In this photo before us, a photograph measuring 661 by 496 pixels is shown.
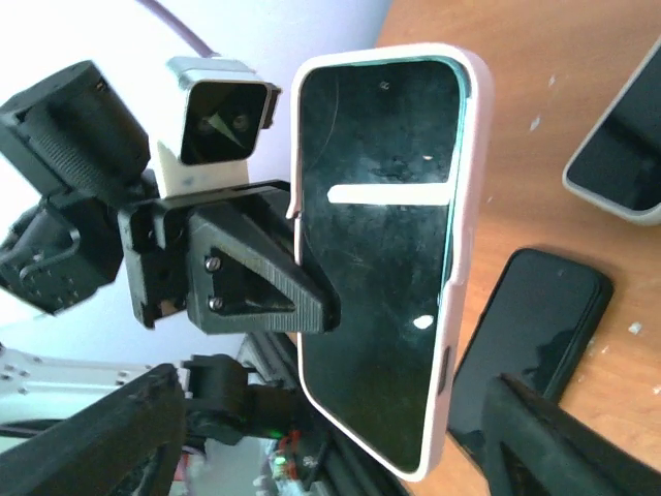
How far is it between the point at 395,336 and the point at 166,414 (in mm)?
80

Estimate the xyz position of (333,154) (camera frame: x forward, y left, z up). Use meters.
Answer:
(0.148, -0.001, 0.033)

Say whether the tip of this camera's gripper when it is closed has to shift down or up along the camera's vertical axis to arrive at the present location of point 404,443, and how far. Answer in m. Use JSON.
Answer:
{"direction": "down", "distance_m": 0.040}

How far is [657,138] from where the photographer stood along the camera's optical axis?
0.770ft

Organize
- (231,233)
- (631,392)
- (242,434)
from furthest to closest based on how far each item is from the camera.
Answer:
(242,434) > (631,392) > (231,233)

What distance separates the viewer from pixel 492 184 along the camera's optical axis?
0.358 meters

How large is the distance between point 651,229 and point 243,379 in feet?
1.366

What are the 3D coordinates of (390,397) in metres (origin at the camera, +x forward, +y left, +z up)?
(0.149, -0.023, -0.056)

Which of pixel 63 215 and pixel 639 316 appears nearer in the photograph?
pixel 639 316

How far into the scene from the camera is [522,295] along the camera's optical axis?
0.925ft

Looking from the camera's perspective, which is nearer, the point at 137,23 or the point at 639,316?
the point at 639,316

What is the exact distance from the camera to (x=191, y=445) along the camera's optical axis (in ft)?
2.537

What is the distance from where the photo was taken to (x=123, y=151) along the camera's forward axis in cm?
23.7

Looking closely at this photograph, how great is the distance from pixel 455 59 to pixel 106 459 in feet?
0.378

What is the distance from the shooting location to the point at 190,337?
2.567 ft

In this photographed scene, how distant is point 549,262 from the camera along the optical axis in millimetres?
270

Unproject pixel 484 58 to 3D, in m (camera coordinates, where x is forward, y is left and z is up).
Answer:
(0.426, -0.165, 0.199)

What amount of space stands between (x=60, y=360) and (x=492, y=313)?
1.427ft

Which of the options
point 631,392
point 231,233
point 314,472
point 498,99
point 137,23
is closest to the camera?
point 231,233

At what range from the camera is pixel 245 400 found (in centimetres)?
46.5

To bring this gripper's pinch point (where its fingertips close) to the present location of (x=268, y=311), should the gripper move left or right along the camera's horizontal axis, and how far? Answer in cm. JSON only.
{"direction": "left", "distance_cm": 3.0}

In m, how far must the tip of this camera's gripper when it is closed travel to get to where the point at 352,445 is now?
0.354

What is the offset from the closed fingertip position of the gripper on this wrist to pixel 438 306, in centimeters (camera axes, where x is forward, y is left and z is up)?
(2.9, -3.2, 1.4)

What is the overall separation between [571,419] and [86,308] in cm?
79.7

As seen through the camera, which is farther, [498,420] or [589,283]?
[589,283]

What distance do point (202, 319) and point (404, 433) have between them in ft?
0.364

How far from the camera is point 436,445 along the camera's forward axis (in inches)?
5.61
